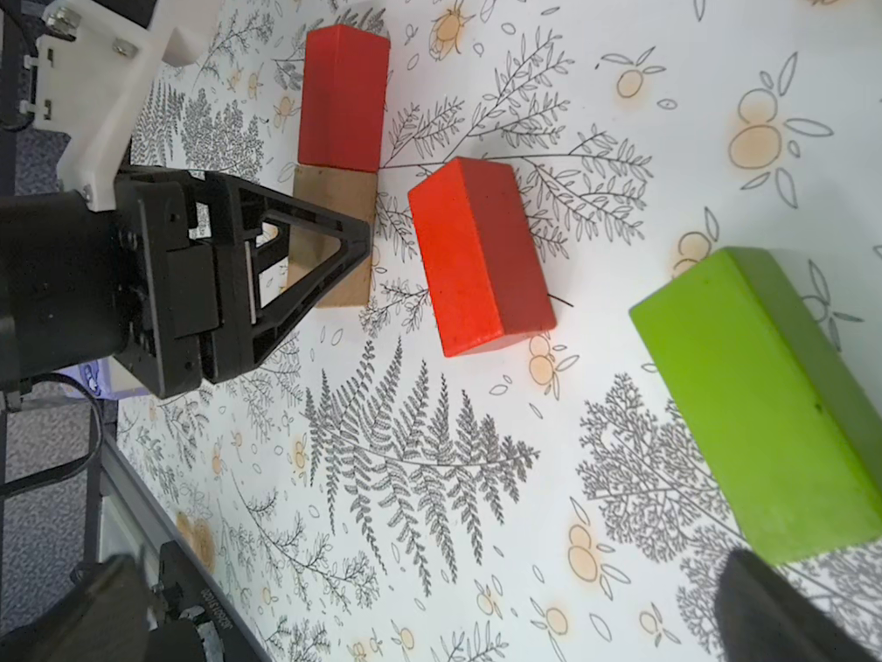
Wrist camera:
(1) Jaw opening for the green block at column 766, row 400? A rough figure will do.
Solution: 4 cm
